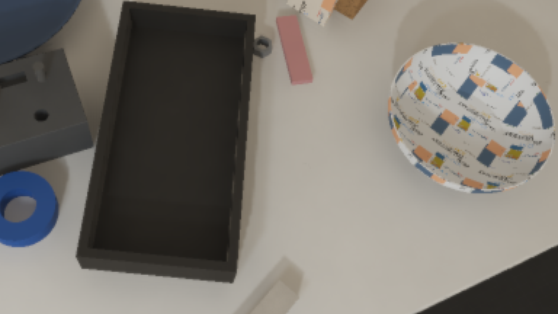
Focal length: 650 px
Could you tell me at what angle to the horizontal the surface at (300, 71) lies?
1 deg
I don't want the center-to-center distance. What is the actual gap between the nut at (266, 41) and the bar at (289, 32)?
1.2 cm
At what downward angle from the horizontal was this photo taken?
64 deg
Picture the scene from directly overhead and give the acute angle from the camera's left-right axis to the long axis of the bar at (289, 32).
78 deg
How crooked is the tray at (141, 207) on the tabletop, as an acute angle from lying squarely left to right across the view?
87 deg
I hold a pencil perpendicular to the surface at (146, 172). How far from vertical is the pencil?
0 deg
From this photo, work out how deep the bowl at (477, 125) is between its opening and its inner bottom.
4.0 cm
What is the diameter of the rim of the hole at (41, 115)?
1.3 cm
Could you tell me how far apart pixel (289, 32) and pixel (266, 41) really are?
2.9 cm
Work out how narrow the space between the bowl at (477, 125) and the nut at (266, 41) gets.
12.8 cm
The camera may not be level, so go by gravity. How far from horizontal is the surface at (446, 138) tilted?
0 deg
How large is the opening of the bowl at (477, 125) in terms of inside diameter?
15.6 cm
